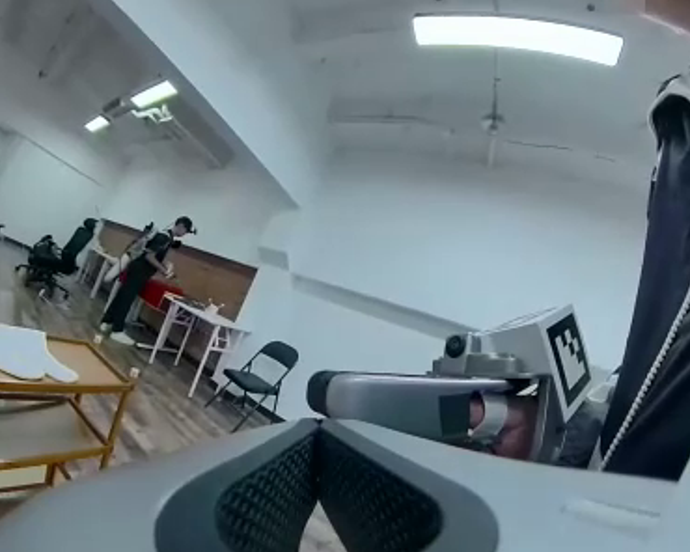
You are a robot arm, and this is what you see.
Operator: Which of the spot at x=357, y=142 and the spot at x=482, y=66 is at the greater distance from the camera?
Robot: The spot at x=357, y=142
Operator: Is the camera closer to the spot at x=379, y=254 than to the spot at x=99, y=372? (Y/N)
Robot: N
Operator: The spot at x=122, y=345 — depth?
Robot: Approximately 240cm
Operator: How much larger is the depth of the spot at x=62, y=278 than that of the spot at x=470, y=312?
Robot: Approximately 116cm
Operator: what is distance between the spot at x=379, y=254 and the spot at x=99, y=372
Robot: Approximately 228cm
